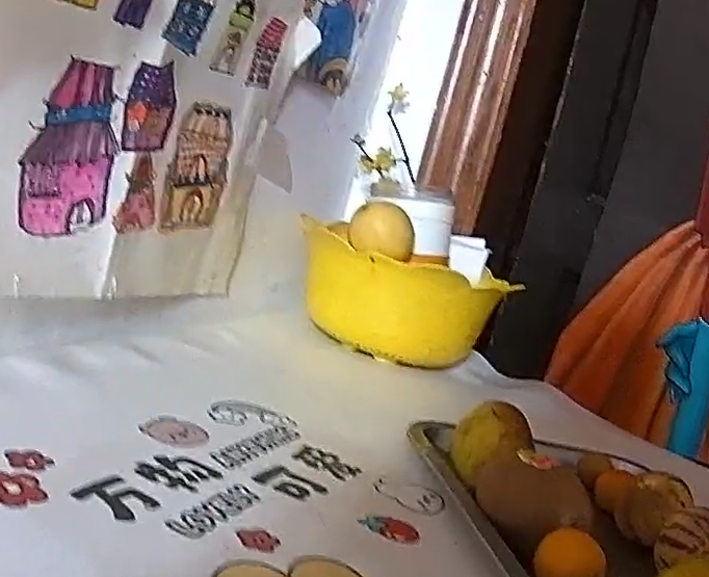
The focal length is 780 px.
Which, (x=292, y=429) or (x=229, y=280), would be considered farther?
(x=229, y=280)

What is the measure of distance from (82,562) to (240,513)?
0.092 meters

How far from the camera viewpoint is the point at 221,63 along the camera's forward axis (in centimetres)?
56.4

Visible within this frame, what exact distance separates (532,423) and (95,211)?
1.298 feet

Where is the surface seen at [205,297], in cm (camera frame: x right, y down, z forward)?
(-12.4, 0.6, 64.2)

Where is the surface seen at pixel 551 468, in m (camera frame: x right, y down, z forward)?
(0.099, 0.086, 0.368)

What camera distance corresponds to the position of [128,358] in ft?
1.631

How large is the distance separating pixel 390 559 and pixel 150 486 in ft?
0.367

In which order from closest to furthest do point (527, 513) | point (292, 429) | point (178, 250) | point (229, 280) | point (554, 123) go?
point (527, 513), point (292, 429), point (178, 250), point (229, 280), point (554, 123)

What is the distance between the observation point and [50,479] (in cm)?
30.1

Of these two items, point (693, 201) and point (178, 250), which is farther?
point (693, 201)

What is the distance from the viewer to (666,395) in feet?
3.622

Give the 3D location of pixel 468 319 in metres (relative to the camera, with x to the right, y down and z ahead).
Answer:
(0.102, 0.026, 0.688)

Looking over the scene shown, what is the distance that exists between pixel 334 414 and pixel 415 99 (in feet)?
1.448

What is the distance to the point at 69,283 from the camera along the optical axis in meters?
0.464

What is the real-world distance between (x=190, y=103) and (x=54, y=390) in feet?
0.794

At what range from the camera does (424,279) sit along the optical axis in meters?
0.649

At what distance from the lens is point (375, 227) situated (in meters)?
0.641

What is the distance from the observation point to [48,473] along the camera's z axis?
1.003ft

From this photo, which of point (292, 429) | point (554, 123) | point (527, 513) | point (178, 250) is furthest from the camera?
point (554, 123)

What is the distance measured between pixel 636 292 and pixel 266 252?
1.957 ft

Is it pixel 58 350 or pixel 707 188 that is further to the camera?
pixel 707 188

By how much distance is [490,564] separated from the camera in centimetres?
34.8
